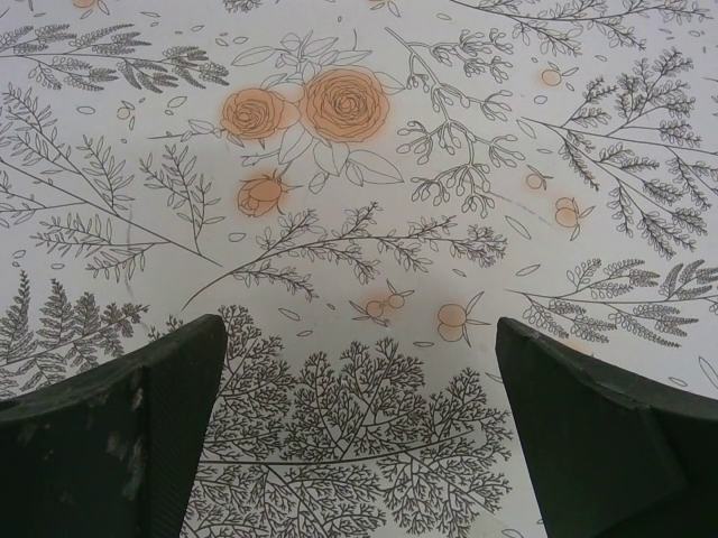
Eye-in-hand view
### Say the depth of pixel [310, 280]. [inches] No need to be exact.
Approximately 7 inches.

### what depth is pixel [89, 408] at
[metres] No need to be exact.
That's 0.08 metres.

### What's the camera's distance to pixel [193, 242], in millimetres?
About 179 millimetres from the camera.

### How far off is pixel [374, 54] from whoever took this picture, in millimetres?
204 millimetres or so.

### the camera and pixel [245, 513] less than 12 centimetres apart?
nope

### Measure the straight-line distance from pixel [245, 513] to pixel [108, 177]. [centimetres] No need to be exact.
Around 15 centimetres.

